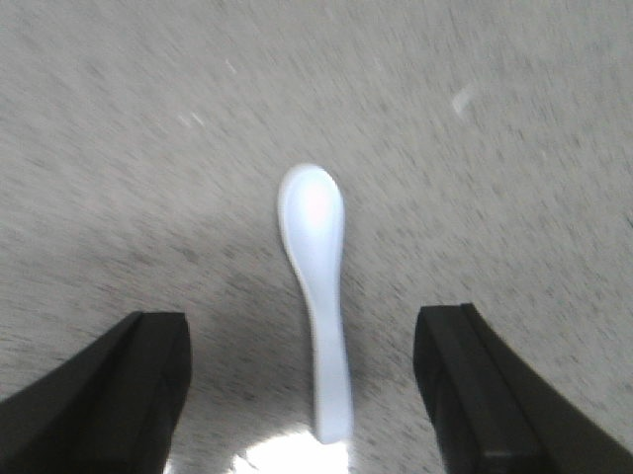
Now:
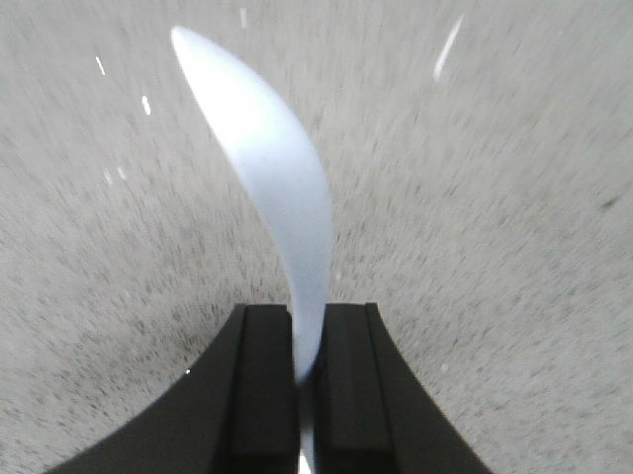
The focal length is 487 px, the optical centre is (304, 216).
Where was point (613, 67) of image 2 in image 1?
out of view
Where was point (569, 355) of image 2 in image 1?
[589, 348]
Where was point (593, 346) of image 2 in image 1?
[613, 342]
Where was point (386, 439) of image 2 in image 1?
on the gripper
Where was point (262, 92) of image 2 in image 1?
moved
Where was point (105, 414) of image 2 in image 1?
hidden
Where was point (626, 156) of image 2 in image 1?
out of view
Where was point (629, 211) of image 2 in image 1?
out of view
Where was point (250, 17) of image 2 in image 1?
out of view
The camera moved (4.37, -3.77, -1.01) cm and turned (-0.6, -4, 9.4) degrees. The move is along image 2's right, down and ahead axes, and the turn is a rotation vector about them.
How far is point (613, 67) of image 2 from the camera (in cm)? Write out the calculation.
Same point in image 1: out of view, so can't triangulate
Estimated depth ≈ 35.9 cm
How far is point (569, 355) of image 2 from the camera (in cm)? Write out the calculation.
Same point in image 1: (589, 348)
Lens distortion: small
Corrected for the turn = (589, 348) rotated by (0.6, 4, -9.4) degrees = (654, 295)
Disparity in x = 654 − 569 = 85 px
Pixels from centre = 654 − 304 = 350 px
Depth = (focal length × move right − pixels from centre × move ahead) / disparity = (487 × 4.37 − 350 × (-1.01)) / 85 = (2128.19 − (-353.5)) / 85 = 2481.69 / 85 = 29.2 cm
